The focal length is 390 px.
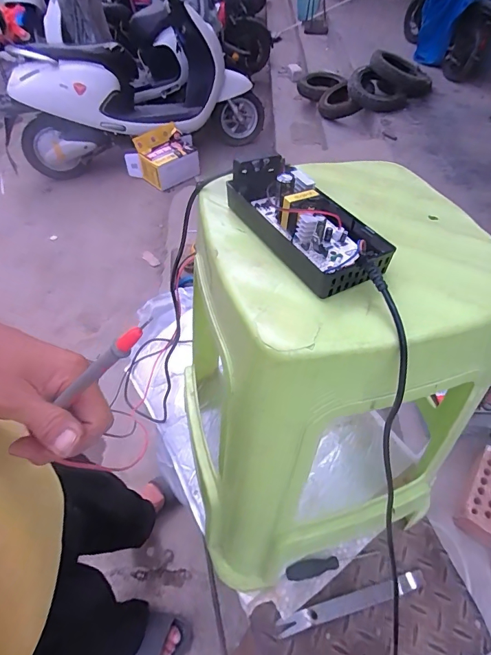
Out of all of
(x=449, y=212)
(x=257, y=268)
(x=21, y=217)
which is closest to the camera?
(x=257, y=268)

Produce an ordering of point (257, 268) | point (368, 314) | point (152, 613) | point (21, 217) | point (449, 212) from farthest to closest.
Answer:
1. point (21, 217)
2. point (152, 613)
3. point (449, 212)
4. point (257, 268)
5. point (368, 314)

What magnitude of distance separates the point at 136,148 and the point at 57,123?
41.3 centimetres

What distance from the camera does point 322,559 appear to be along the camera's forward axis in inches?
23.91

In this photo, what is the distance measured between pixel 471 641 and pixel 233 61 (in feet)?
9.450

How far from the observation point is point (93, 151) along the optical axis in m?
2.171

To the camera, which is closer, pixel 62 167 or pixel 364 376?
pixel 364 376

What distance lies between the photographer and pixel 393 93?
88.58 inches

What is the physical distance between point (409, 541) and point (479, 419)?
641 millimetres

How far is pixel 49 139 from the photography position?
6.757ft

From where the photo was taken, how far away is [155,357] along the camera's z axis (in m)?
0.880

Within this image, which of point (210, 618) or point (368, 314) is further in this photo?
point (210, 618)

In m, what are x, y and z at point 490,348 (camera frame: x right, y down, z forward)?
(0.226, 0.018, 0.344)

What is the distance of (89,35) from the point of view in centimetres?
205.3

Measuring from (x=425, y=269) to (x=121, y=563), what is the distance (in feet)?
4.166

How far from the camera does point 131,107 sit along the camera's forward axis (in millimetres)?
2181

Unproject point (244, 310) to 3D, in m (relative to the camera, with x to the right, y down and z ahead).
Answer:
(0.000, -0.016, 0.311)

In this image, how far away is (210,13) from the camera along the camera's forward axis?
6.711 feet

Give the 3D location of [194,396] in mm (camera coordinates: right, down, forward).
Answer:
(-75, 101, 619)

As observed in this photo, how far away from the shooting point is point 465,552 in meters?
1.057

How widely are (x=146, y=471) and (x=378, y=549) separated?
0.893m

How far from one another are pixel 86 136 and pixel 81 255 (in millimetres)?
698
